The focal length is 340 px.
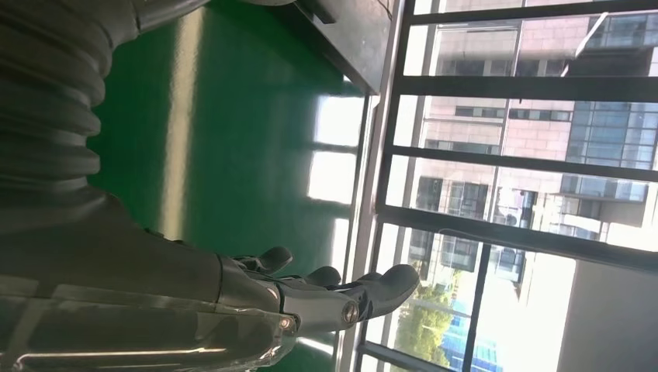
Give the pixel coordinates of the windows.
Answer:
(528, 155)

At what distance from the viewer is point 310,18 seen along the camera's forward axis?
51.6 cm

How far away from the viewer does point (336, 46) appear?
0.59 meters
